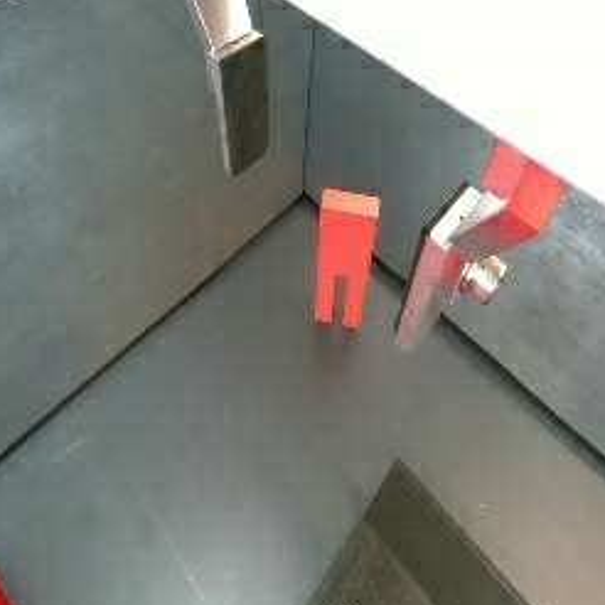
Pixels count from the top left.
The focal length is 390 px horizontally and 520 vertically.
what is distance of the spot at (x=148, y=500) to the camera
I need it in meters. 0.271 m.
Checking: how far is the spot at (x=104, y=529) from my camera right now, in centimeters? 26.1 cm.
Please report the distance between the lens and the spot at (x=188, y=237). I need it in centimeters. 34.5 cm.
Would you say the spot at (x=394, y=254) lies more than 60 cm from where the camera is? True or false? False.
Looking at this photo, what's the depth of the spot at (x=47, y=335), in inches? 11.4 in.
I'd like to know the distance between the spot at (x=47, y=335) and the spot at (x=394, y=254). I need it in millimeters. 293 mm.
